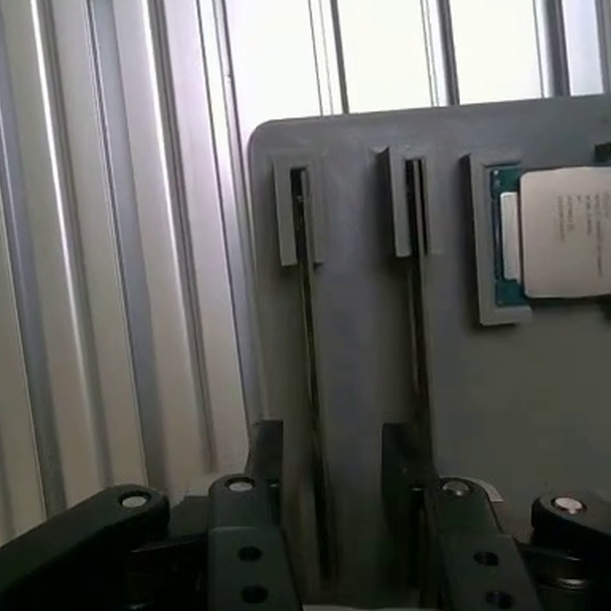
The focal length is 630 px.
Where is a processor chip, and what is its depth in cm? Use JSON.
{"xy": [576, 212], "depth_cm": 20.3}
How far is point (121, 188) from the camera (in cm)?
23.1
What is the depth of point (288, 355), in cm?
22.4
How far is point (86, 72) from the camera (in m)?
0.229
